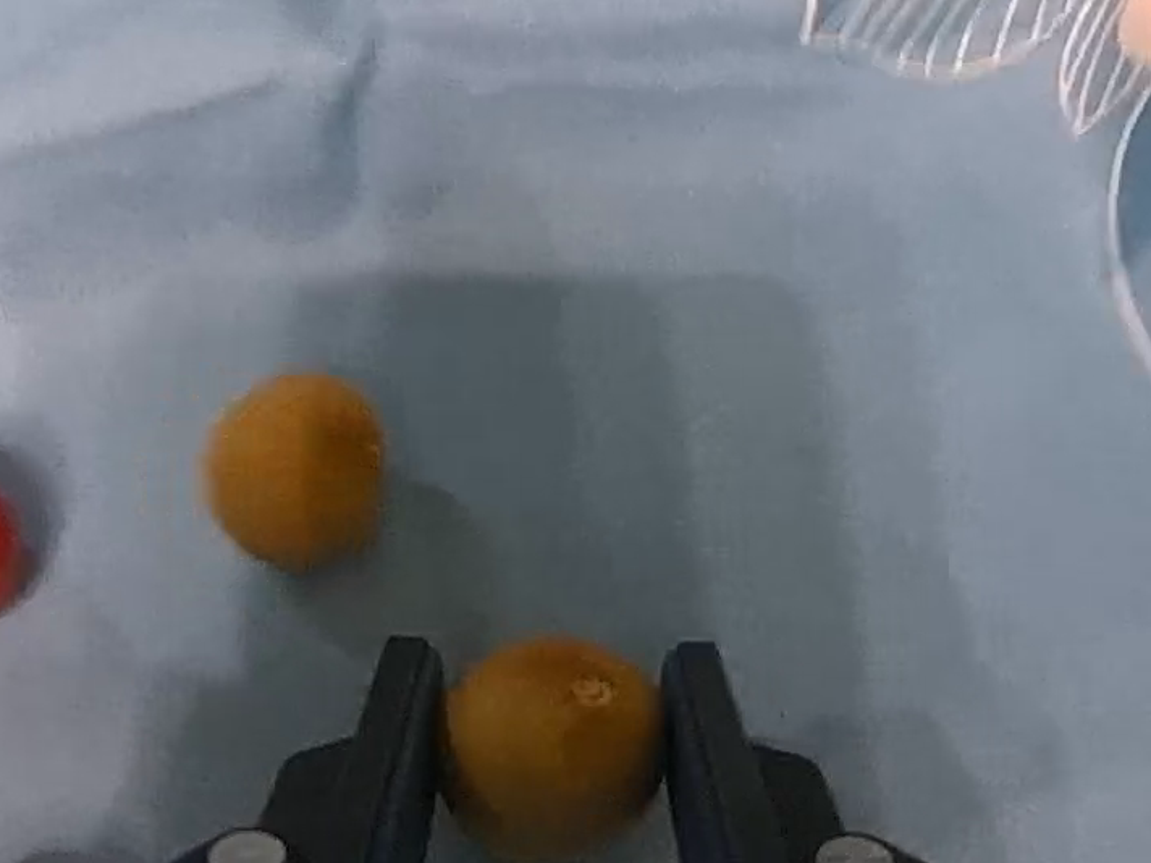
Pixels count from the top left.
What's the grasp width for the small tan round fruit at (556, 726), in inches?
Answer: about 0.9 inches
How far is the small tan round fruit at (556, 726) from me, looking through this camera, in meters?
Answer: about 0.098 meters
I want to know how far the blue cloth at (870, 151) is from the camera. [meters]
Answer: about 0.162 meters
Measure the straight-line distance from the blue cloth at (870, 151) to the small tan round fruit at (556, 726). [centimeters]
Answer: about 11.5 centimeters
